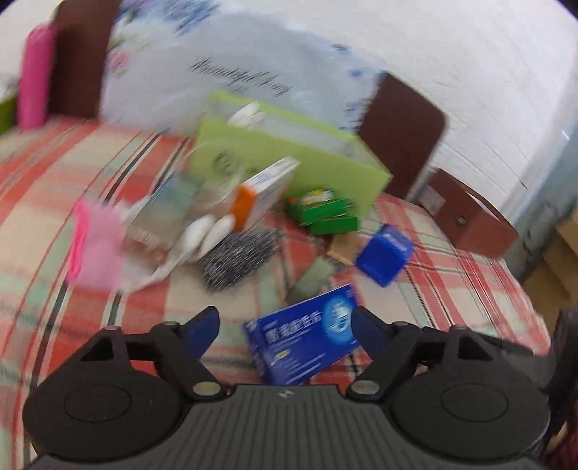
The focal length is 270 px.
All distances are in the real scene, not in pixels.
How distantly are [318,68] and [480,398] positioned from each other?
486 mm

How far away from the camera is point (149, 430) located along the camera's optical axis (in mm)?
41

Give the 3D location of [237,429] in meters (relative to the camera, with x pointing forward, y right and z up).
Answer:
(0.046, -0.010, -0.039)

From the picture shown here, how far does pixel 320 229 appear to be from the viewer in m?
0.33

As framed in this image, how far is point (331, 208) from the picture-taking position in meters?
0.32

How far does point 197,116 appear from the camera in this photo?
0.42 meters

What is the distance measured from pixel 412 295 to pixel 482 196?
0.60 meters

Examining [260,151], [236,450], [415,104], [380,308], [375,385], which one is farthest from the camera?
[415,104]

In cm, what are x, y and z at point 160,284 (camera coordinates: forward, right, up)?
(21.0, -10.6, -3.4)

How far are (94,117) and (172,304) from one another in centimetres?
42.3

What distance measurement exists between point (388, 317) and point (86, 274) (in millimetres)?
302

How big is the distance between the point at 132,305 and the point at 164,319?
29 mm

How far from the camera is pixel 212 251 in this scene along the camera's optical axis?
8.70 inches

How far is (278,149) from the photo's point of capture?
0.32m

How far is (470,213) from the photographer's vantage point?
0.48 metres

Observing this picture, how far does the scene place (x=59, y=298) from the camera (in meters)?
0.15

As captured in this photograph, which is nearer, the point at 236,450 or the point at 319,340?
the point at 236,450

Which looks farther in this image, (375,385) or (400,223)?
(400,223)

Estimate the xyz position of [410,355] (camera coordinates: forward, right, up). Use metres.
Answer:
(0.076, 0.041, -0.036)

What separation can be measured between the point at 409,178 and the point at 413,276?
303 millimetres

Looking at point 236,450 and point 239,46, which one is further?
point 239,46

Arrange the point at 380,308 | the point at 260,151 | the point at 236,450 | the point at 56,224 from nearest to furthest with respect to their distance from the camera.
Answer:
the point at 236,450 → the point at 56,224 → the point at 380,308 → the point at 260,151

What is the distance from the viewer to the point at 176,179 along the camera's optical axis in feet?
0.89
